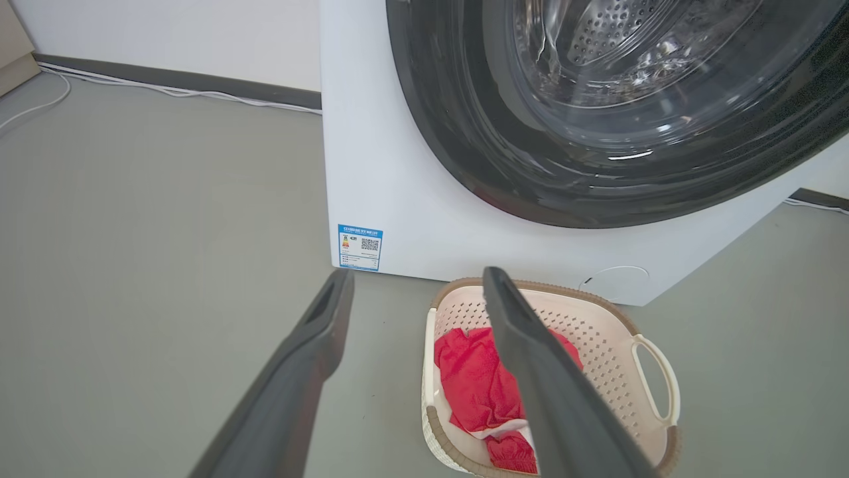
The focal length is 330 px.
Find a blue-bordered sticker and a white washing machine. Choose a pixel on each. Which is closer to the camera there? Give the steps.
Blue-bordered sticker: pixel (361, 241), depth ≈ 55.0 cm
White washing machine: pixel (570, 138), depth ≈ 38.7 cm
Depths: 38.7 < 55.0
Closer: white washing machine
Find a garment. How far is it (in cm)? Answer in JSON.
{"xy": [479, 384], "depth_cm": 49.0}
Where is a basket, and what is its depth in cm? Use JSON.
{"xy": [573, 311], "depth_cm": 53.0}
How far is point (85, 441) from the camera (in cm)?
36.9
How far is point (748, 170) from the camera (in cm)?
37.3
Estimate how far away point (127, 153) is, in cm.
65.9
